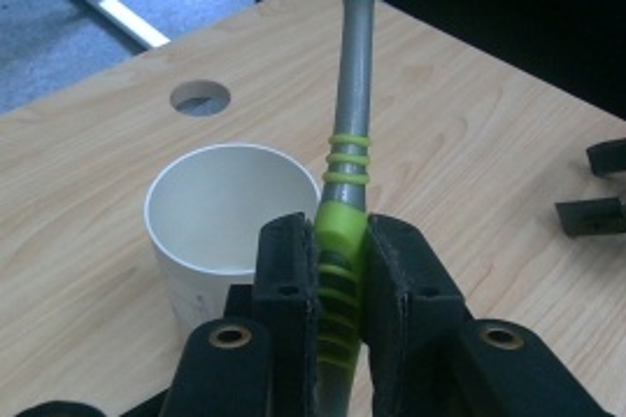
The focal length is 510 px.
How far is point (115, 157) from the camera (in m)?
0.368
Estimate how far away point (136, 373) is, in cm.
26.8
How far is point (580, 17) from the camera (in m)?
1.087
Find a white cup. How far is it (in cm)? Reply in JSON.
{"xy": [236, 185], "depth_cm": 25.1}
